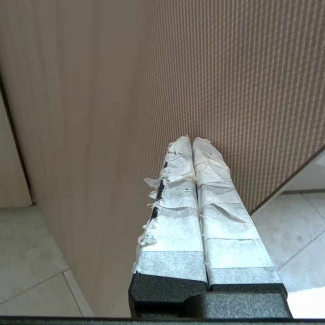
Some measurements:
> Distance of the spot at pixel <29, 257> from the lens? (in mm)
815 mm.
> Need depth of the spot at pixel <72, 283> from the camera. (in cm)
80 cm.
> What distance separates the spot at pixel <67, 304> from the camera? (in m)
0.77 m.
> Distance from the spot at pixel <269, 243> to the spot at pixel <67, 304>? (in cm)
68 cm.
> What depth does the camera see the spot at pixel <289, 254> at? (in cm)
100 cm.
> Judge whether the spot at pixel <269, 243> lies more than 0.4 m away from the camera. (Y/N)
Y.
